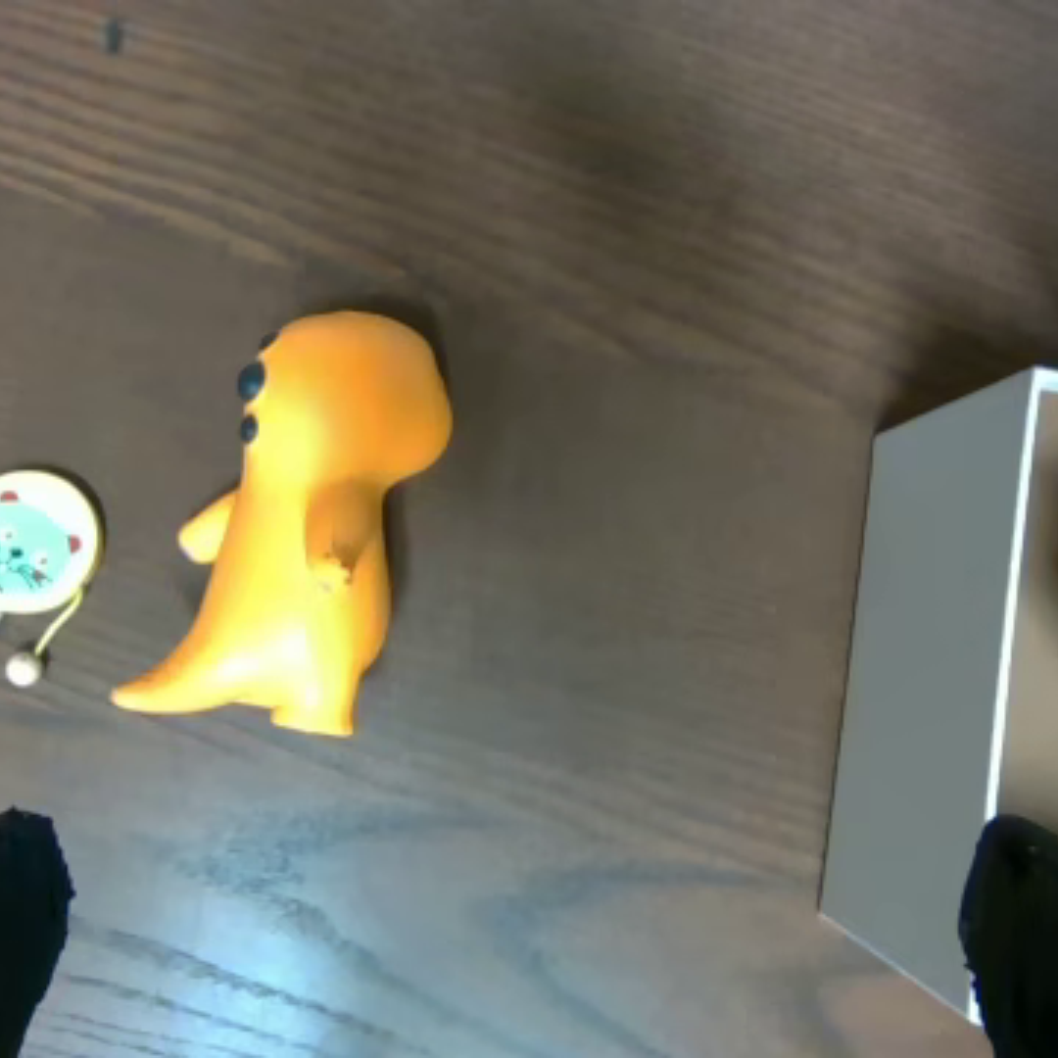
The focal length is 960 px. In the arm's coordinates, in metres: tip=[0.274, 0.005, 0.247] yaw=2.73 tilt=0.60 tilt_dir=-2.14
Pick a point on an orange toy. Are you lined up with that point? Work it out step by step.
Orange toy: pixel (348, 424)
Spot straight below the gripper: (422, 717)
Gap right in the picture ≈ -0.026 m
Gap up in the picture ≈ 0.093 m
Picture right, in the arm's axes = (cos(yaw), sin(yaw)) = (cos(2.73), sin(2.73)) = (-0.916, 0.400)
Picture up, in the arm's axes = (-sin(yaw), cos(yaw)) = (-0.400, -0.916)
Move = gap right · picture right + gap up · picture up = -0.026 · (-0.916, 0.400) + 0.093 · (-0.400, -0.916) = (-0.013, -0.096) m
Goal = tip + move = (0.274, 0.005) + (-0.013, -0.096) = (0.261, -0.091) m
Distance to move = √((-0.013)² + (-0.096)²) = 0.097 m
Lined up (within 0.02 m)? 0.097 ≥ 0.02, so no
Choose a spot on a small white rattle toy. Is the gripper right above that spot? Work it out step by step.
Small white rattle toy: pixel (27, 527)
Spot straight below the gripper: (422, 717)
Gap right in the picture ≈ -0.140 m
Gap up in the picture ≈ 0.066 m
Picture right, in the arm's axes = (cos(yaw), sin(yaw)) = (cos(2.73), sin(2.73)) = (-0.916, 0.400)
Picture up, in the arm's axes = (-sin(yaw), cos(yaw)) = (-0.400, -0.916)
Move = gap right · picture right + gap up · picture up = -0.140 · (-0.916, 0.400) + 0.066 · (-0.400, -0.916) = (0.102, -0.116) m
Goal = tip + move = (0.274, 0.005) + (0.102, -0.116) = (0.376, -0.111) m
Distance to move = √(0.102² + (-0.116)²) = 0.154 m
Lined up (within 0.02 m)? 0.154 ≥ 0.02, so no
